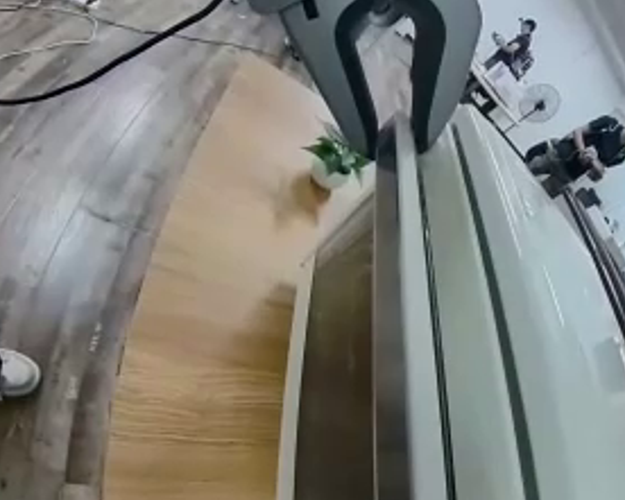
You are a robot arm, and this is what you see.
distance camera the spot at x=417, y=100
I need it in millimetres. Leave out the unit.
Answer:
190
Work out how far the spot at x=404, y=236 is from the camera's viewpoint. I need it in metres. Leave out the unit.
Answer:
0.140
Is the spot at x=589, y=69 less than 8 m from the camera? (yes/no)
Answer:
Yes
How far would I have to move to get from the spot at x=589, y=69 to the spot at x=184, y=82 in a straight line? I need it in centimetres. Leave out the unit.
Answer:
566.3
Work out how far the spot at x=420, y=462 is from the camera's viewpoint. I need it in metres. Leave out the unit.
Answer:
0.088
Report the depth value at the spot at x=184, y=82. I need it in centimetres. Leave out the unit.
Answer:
176.4
